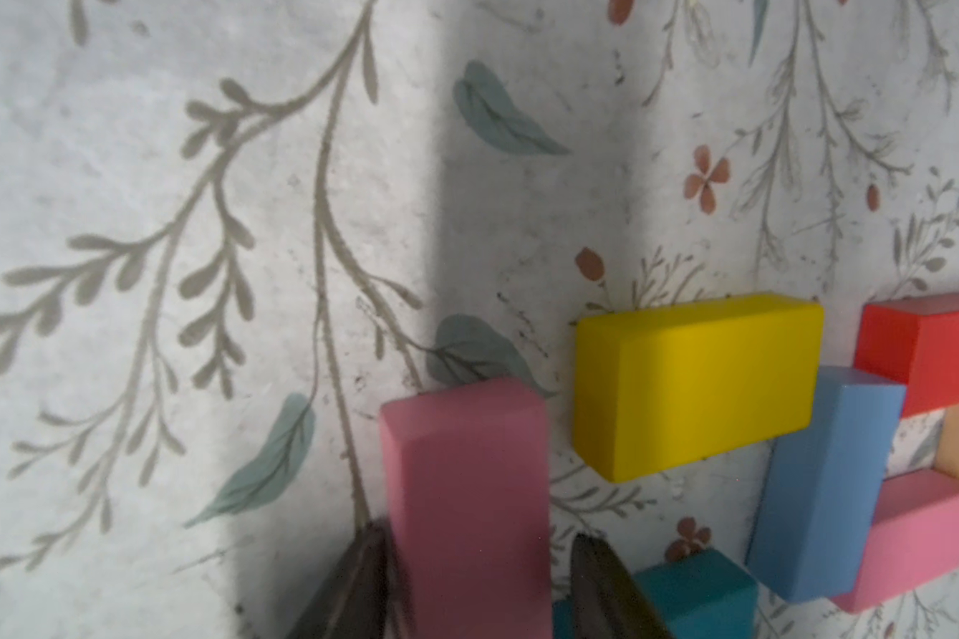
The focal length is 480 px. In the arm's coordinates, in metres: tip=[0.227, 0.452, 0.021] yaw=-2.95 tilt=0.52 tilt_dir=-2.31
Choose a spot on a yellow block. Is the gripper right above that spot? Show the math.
Yellow block: at (693, 377)
Spot straight below the gripper: (487, 564)
Gap right in the picture ~ 0.044 m
Gap up in the picture ~ 0.032 m
Picture right, in the arm's axes = (cos(yaw), sin(yaw)) = (cos(-2.95), sin(-2.95)) = (-0.982, -0.190)
Picture up, in the arm's axes = (-sin(yaw), cos(yaw)) = (0.190, -0.982)
Move = gap right * picture right + gap up * picture up = 0.044 * (-0.982, -0.190) + 0.032 * (0.190, -0.982) = (-0.037, -0.040) m
New position = tip + move = (0.227, 0.452) + (-0.037, -0.040) = (0.190, 0.412) m
Length of the move = sqrt((-0.037)**2 + (-0.040)**2) = 0.054 m
Lined up (within 0.02 m)? 0.054 >= 0.02, so no
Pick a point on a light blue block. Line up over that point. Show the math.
Light blue block: at (827, 466)
Spot straight below the gripper: (487, 564)
Gap right in the picture ~ 0.096 m
Gap up in the picture ~ 0.003 m
Picture right, in the arm's axes = (cos(yaw), sin(yaw)) = (cos(-2.95), sin(-2.95)) = (-0.982, -0.190)
Picture up, in the arm's axes = (-sin(yaw), cos(yaw)) = (0.190, -0.982)
Move = gap right * picture right + gap up * picture up = 0.096 * (-0.982, -0.190) + 0.003 * (0.190, -0.982) = (-0.094, -0.021) m
New position = tip + move = (0.227, 0.452) + (-0.094, -0.021) = (0.133, 0.431) m
Length of the move = sqrt((-0.094)**2 + (-0.021)**2) = 0.096 m
Already lined up (within 0.02 m)? 0.096 >= 0.02, so no
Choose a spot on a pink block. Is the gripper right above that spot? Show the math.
Pink block: at (464, 443)
Spot straight below the gripper: (487, 564)
Gap right in the picture ~ -0.008 m
Gap up in the picture ~ 0.028 m
Picture right, in the arm's axes = (cos(yaw), sin(yaw)) = (cos(-2.95), sin(-2.95)) = (-0.982, -0.190)
Picture up, in the arm's axes = (-sin(yaw), cos(yaw)) = (0.190, -0.982)
Move = gap right * picture right + gap up * picture up = -0.008 * (-0.982, -0.190) + 0.028 * (0.190, -0.982) = (0.013, -0.026) m
New position = tip + move = (0.227, 0.452) + (0.013, -0.026) = (0.240, 0.426) m
Length of the move = sqrt(0.013**2 + (-0.026)**2) = 0.029 m
Lined up (within 0.02 m)? 0.029 >= 0.02, so no
